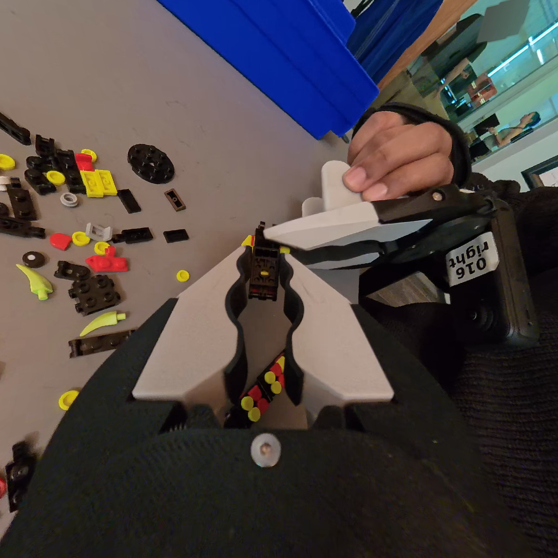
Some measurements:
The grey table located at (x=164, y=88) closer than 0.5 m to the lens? Yes.
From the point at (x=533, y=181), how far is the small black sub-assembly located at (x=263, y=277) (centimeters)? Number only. 83.6
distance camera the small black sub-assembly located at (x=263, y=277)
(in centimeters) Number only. 14.5
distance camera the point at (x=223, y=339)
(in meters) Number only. 0.079
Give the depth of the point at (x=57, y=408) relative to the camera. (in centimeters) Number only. 10.8
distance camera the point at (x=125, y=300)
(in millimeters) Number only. 141
